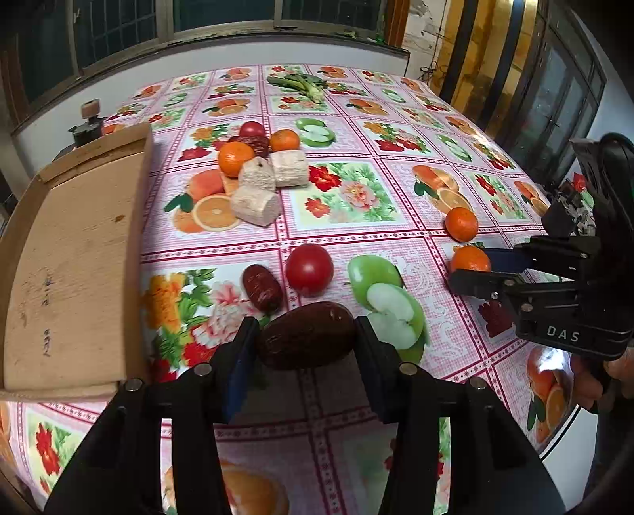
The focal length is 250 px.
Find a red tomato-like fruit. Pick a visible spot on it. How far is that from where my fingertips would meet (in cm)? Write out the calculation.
Where the fingertips would meet: at (304, 323), depth ≈ 13.1 cm
Red tomato-like fruit: at (309, 263), depth ≈ 14.1 cm
Ahead = object depth - fingertip depth = 14.1 - 13.1 = 1.0 cm
Right of the fingertips ≈ 0.3 cm
Down from the fingertips ≈ -3.3 cm
Total distance = √(ahead² + right² + down²) = √(1.0² + 0.3² + (-3.3)²) = 3.5 cm
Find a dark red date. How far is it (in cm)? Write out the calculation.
Location: (262, 288)
Edge pixels: (248, 298), (275, 279)
Apparent size = √((275 - 248)² + (298 - 279)²) = 33 px
Actual size ≈ 1.9 cm
Distance = focal length × actual size / apparent size = 250 × 1.9 / 33 = 14.4 cm
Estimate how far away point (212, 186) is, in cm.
21.2
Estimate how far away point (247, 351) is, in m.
0.096
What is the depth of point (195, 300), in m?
0.146
